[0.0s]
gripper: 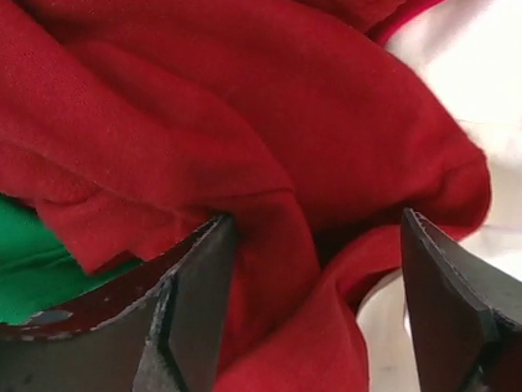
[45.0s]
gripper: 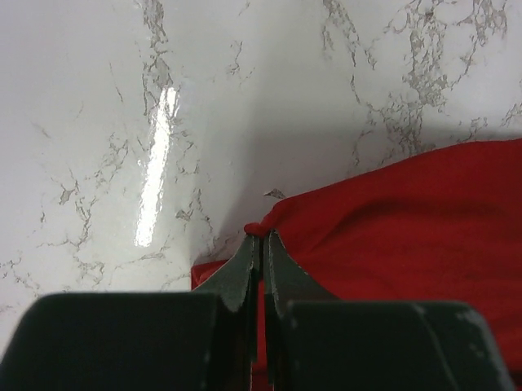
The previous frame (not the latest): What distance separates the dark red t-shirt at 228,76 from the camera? Close to 13.8 cm.
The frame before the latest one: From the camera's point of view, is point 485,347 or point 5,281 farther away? Point 5,281 is further.
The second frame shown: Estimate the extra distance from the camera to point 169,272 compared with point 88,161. Approximately 3.3 cm.
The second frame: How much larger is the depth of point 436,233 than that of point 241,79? 4.0 cm farther.
